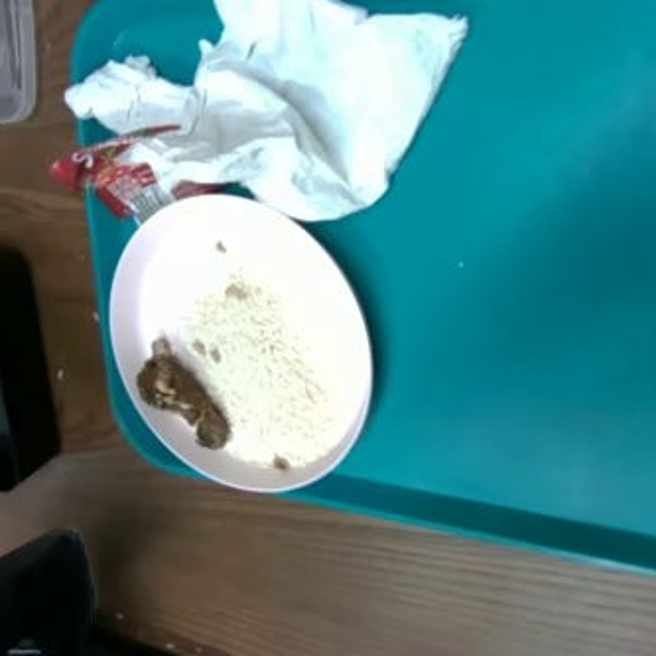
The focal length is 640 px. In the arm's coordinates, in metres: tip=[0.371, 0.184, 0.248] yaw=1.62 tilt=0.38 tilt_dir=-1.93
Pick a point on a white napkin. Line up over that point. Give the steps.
White napkin: at (296, 115)
Spot straight below the gripper: (570, 270)
Gap right in the image ≈ -0.139 m
Gap up in the image ≈ 0.075 m
Image right, in the arm's axes = (cos(yaw), sin(yaw)) = (cos(1.62), sin(1.62)) = (-0.049, 0.999)
Image up, in the arm's axes = (-sin(yaw), cos(yaw)) = (-0.999, -0.049)
Move = gap right * image right + gap up * image up = -0.139 * (-0.049, 0.999) + 0.075 * (-0.999, -0.049) = (-0.068, -0.143) m
New position = tip + move = (0.371, 0.184) + (-0.068, -0.143) = (0.303, 0.041) m
Distance to move = sqrt((-0.068)^2 + (-0.143)^2) = 0.158 m
Lined up to begin with (within 0.02 m)? 0.158 >= 0.02, so no
